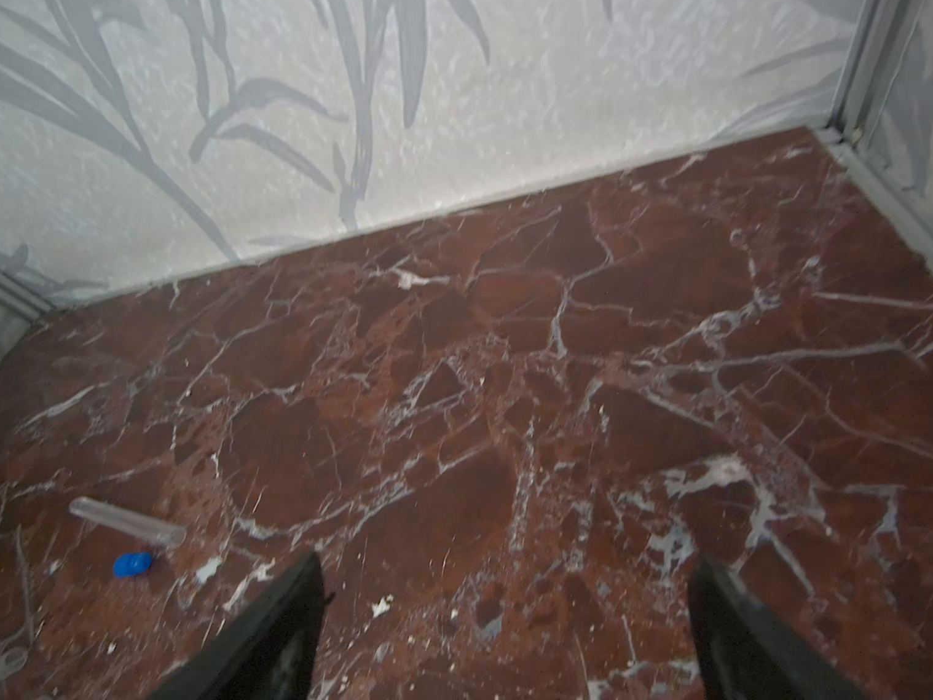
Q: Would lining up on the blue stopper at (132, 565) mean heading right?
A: No
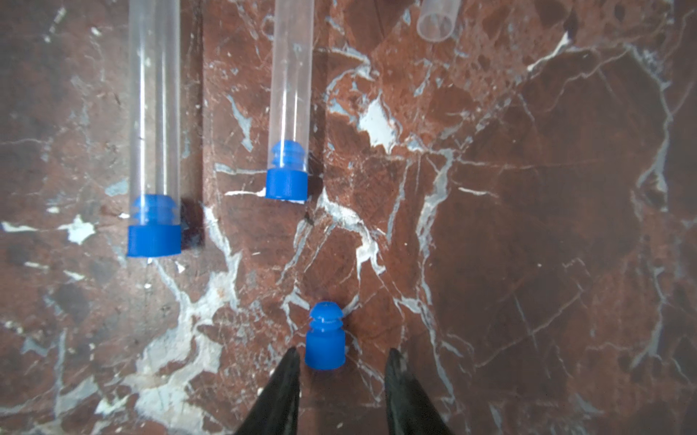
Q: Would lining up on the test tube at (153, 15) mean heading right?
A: No
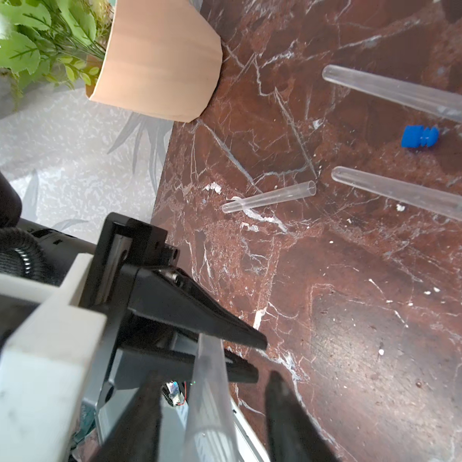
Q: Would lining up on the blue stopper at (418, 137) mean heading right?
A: Yes
